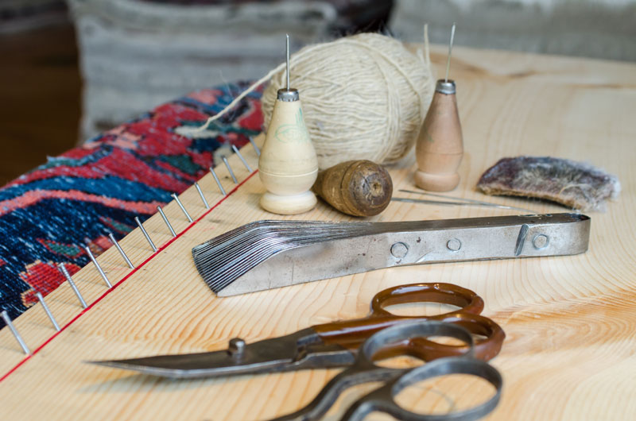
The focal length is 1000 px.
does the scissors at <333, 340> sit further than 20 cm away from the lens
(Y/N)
Y.
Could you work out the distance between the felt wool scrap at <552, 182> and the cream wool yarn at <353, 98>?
14.2 cm.
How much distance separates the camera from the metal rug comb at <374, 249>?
56.3 cm.
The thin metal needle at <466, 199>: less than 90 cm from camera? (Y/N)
Y.
